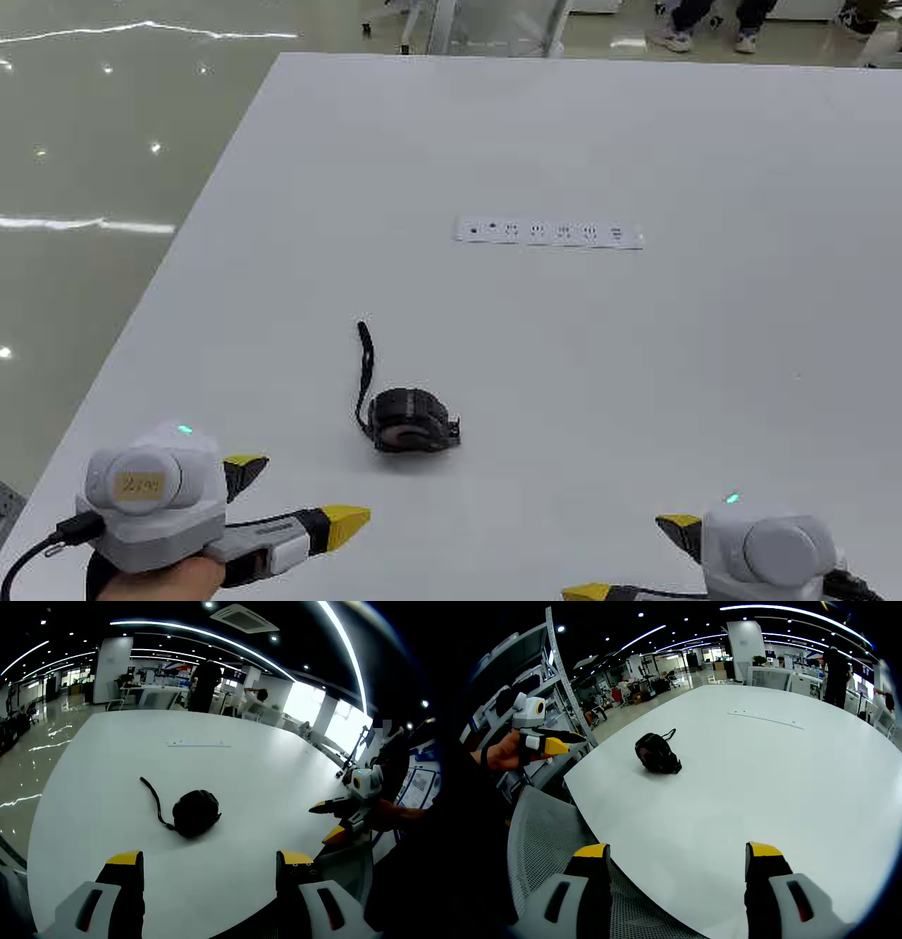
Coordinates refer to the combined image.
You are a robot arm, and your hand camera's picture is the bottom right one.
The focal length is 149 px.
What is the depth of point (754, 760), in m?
0.31
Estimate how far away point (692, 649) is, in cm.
455.9
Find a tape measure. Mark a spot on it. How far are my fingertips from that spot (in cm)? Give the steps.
Where the fingertips would meet: pixel (683, 843), depth ≈ 12.5 cm
Tape measure: pixel (656, 753), depth ≈ 30.4 cm
Ahead = object depth - fingertip depth = 30.4 - 12.5 = 17.9 cm
Right of the fingertips ≈ -4.9 cm
Down from the fingertips ≈ -10.8 cm
Total distance = √(ahead² + right² + down²) = √(17.9² + (-4.9)² + (-10.8)²) = 21.5 cm
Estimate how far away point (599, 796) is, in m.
0.34
